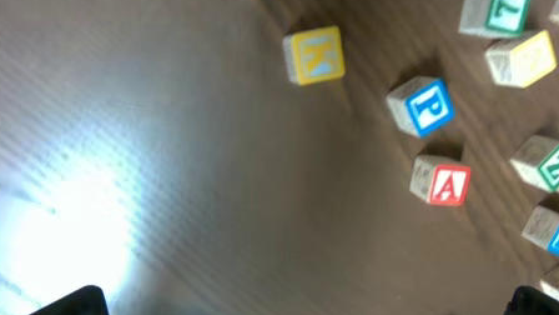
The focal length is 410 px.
### To line up the gripper with the blue-faced cube at (418, 101), which way, left or right, should the gripper be moved in the camera's view?
(1) right
(2) left
(1) right

### If this photo were flipped top-to-bottom, on which side of centre would the wooden cube at (520, 58) be: right or left?
(1) left
(2) right
(2) right

### To grab the blue-faced cube at (418, 101) from the side while staying clear of the wooden cube at (520, 58), approach from its right or left side, camera's view?
(1) right
(2) left
(2) left

